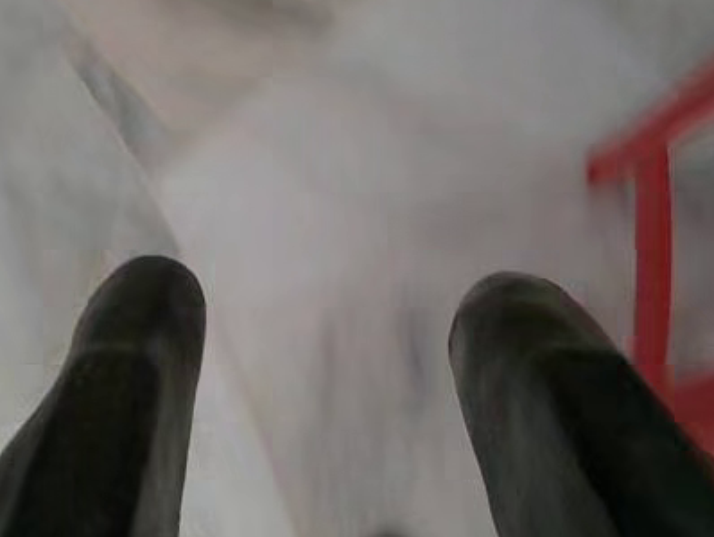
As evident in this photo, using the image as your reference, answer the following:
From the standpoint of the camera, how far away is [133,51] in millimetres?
804

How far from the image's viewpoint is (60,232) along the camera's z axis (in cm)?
73.5

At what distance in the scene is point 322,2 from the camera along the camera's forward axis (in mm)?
841

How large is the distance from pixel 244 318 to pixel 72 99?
1.058 feet

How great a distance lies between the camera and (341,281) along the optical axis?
2.388 feet

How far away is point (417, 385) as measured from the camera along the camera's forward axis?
0.696m

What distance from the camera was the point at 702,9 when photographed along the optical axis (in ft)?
2.905

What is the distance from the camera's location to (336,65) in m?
0.822

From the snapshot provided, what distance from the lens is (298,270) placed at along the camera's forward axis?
0.728 metres

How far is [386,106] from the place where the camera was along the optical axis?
81.6cm

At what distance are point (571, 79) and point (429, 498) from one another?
19.24 inches

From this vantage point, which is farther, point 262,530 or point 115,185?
point 115,185

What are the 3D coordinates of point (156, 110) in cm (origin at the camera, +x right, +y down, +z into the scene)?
(-21.9, -17.2, 78.3)

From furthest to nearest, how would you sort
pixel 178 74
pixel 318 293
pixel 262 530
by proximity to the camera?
pixel 178 74 > pixel 318 293 > pixel 262 530

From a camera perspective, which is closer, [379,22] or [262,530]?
[262,530]

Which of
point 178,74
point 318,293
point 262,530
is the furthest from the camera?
point 178,74

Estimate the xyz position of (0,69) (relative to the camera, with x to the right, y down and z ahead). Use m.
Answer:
(-0.405, -0.227, 0.794)

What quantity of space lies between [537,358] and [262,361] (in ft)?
2.066

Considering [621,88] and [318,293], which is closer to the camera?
[318,293]

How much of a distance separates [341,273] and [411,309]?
0.252 feet

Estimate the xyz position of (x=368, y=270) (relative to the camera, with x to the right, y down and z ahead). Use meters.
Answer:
(0.010, 0.002, 0.735)

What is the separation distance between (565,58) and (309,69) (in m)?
0.291

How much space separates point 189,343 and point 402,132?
2.404 ft
